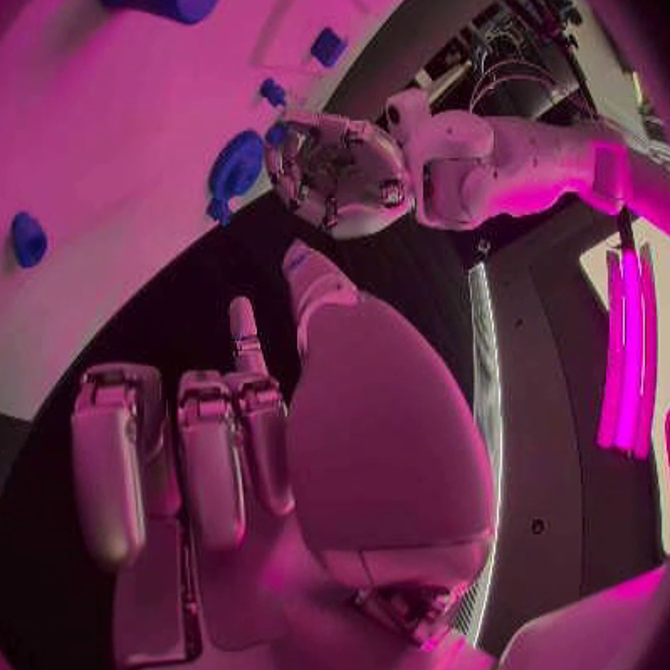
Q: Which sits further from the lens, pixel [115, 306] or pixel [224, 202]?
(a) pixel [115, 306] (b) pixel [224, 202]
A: b
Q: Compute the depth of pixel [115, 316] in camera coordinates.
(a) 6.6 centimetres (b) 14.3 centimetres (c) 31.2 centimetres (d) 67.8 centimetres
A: b
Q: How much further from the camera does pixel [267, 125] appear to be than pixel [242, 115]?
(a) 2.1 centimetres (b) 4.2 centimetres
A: b
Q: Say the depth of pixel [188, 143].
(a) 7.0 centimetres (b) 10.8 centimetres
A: b
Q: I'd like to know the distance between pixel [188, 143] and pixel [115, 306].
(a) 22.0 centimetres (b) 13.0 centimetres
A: b
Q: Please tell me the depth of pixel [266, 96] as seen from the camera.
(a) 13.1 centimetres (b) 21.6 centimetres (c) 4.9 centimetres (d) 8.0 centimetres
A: a
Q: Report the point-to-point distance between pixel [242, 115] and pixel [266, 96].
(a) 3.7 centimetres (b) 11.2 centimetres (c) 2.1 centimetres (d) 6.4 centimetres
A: c
